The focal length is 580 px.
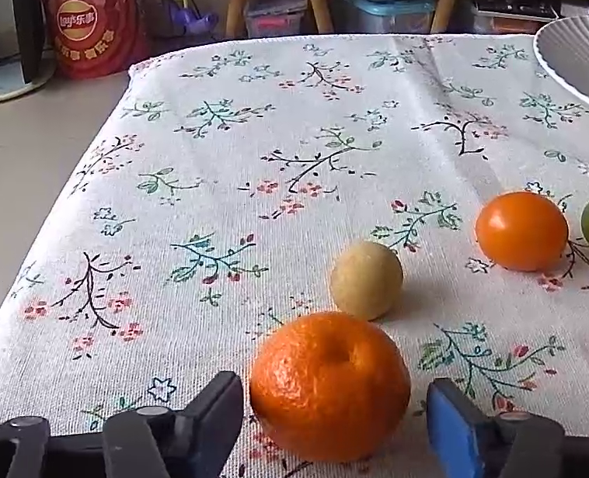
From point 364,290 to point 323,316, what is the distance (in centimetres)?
4.0

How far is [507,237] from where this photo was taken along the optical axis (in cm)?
20.2

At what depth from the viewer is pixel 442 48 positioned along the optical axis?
1.294 feet

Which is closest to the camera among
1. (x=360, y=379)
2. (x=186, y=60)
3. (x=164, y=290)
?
(x=360, y=379)

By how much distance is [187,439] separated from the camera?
0.10m

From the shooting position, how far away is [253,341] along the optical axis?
0.630 feet

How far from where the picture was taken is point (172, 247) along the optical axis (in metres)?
0.24

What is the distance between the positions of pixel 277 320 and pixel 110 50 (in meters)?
1.20

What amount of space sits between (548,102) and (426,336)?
0.699 feet

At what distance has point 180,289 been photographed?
217 millimetres

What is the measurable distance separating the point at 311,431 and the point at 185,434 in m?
0.04

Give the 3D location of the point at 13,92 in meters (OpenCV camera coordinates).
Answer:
(-0.653, -0.339, 1.199)

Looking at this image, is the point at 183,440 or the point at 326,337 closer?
the point at 183,440

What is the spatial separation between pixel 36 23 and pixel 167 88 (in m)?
1.01

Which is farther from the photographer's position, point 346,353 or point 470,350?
point 470,350

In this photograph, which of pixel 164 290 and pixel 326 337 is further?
pixel 164 290

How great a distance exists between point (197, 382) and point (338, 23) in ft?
3.93

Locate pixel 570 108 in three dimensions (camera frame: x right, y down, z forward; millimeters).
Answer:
(168, -82, 321)

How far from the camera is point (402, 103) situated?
0.32 metres

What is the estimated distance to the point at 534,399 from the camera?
0.544ft

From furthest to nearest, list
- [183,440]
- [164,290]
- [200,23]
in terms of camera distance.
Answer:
[200,23] → [164,290] → [183,440]

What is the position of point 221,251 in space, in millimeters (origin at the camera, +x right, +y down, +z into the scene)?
(-29, 5, 232)

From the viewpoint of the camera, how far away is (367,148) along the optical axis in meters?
0.29
